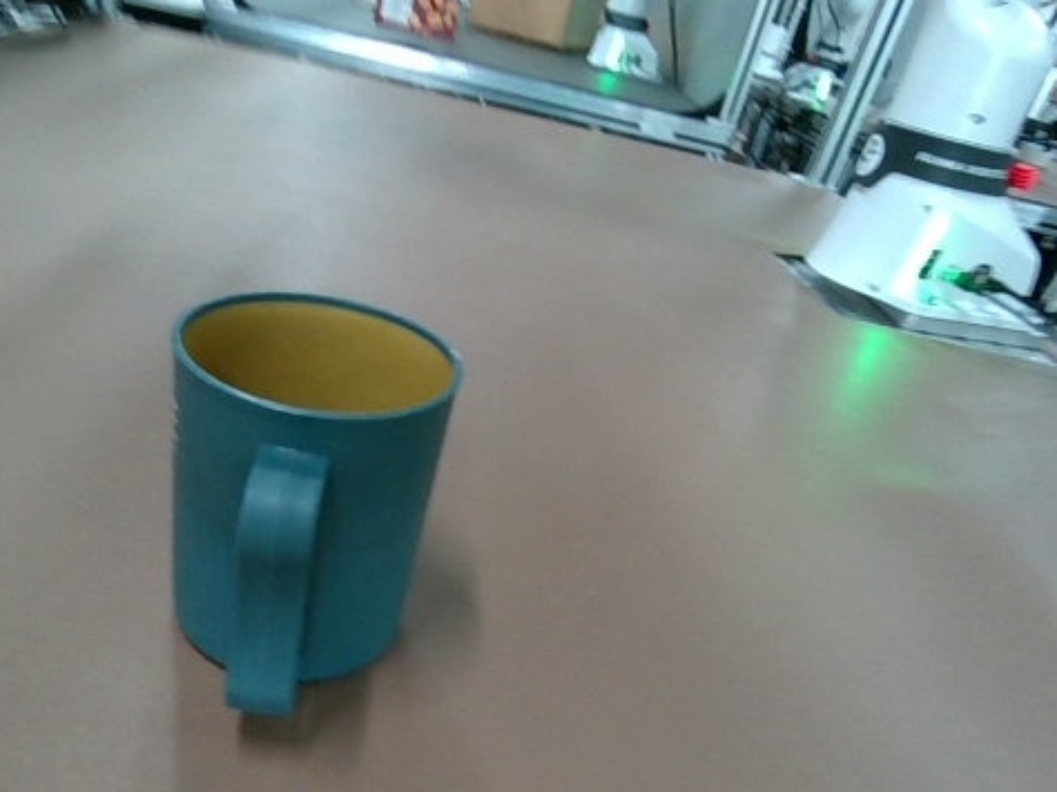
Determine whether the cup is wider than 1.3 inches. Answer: Yes
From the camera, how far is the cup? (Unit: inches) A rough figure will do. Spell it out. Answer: Eight inches
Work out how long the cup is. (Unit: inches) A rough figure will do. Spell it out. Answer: Five inches
